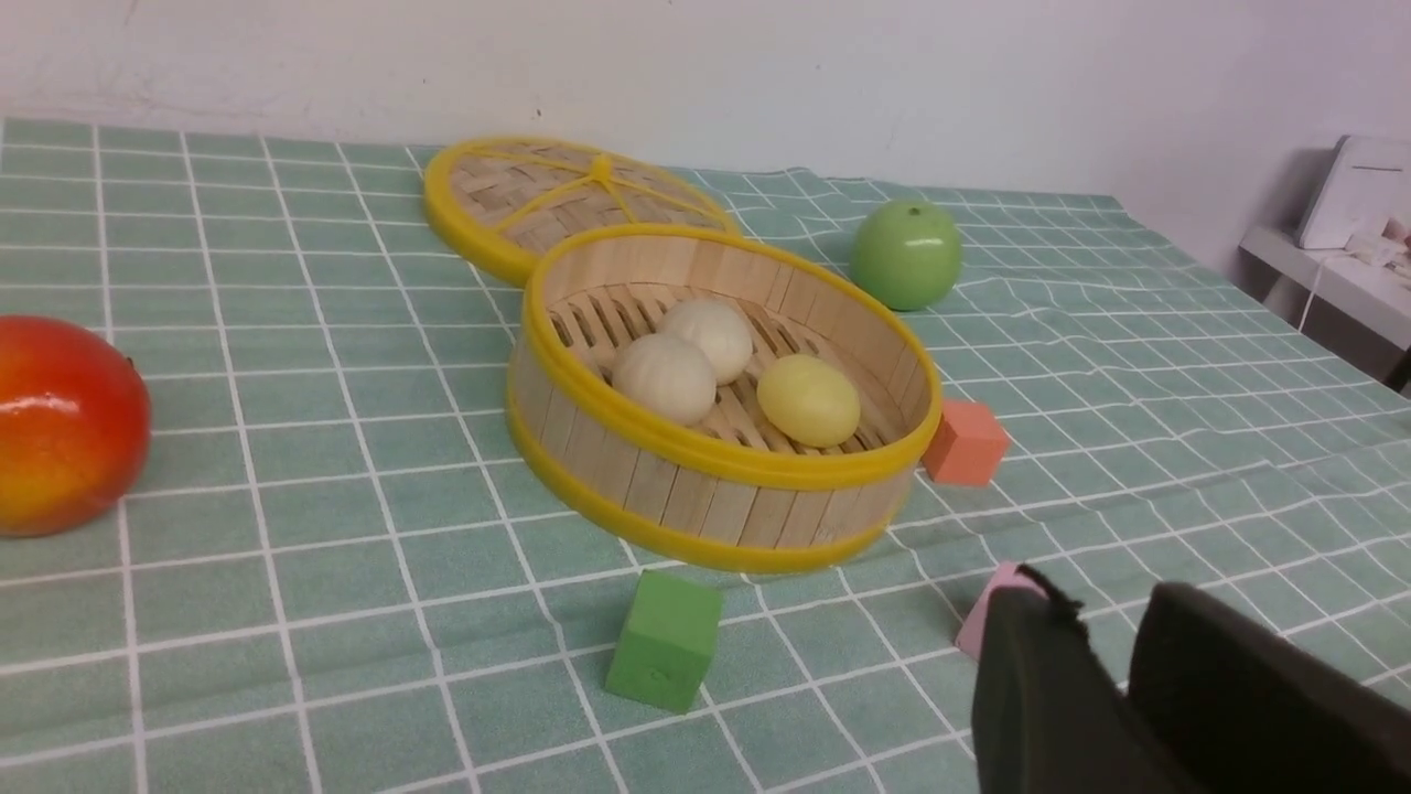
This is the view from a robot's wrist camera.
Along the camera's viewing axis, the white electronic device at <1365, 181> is fifty-one inches out.
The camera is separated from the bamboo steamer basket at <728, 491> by seventeen inches.
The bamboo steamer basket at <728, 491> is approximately eight inches in width.
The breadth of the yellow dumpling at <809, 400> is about two inches.
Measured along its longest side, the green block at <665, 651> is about two inches.
